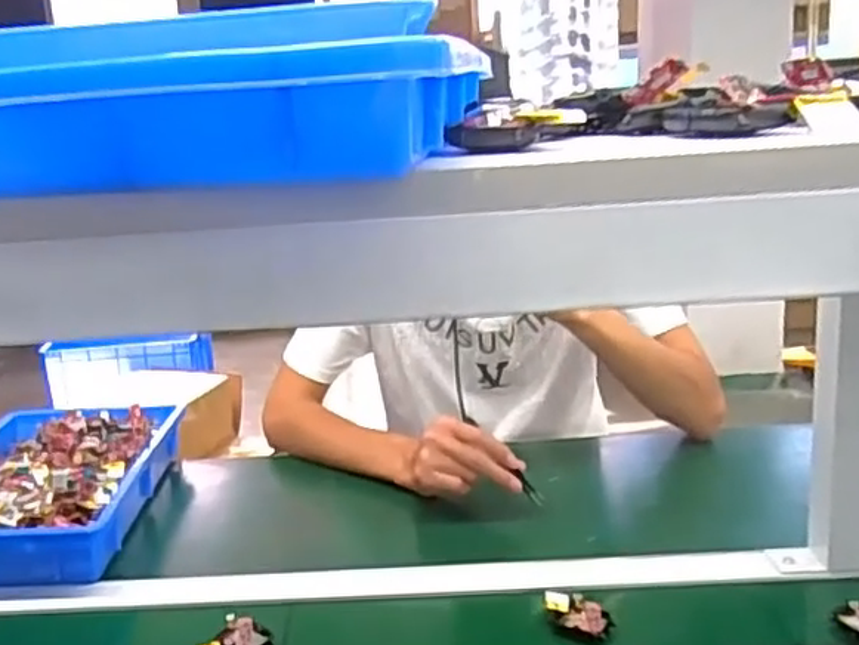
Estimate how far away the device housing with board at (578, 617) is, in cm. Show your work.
Edges: (543, 599), (614, 626)
Actual span ≈ 6.4 cm
Span in pixels = √((614 − 543)² + (626 − 599)²) = 76 px
Focal length ≈ 870 px
Depth = focal length × actual span ÷ span in pixels = 870 × 6.4 ÷ 76 = 73.3 cm
